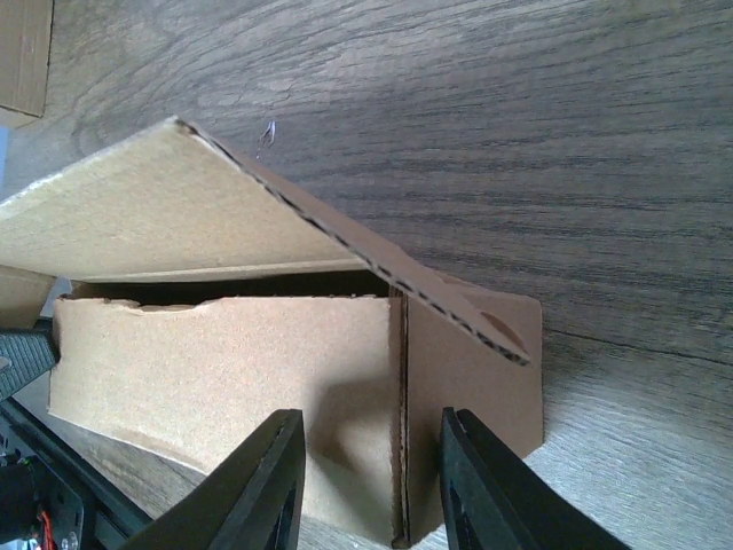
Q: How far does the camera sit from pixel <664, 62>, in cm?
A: 14.2
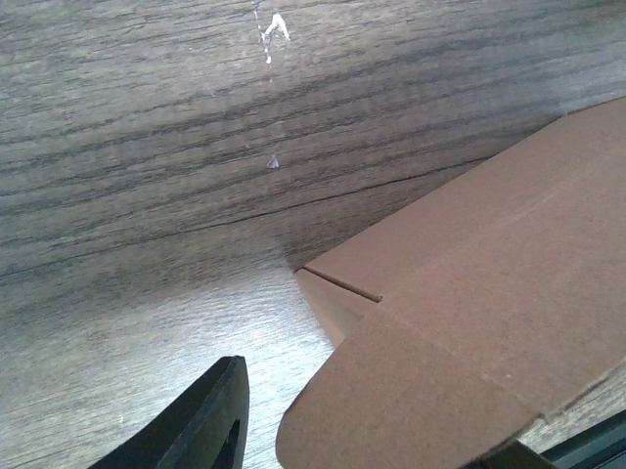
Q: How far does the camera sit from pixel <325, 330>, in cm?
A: 17.8
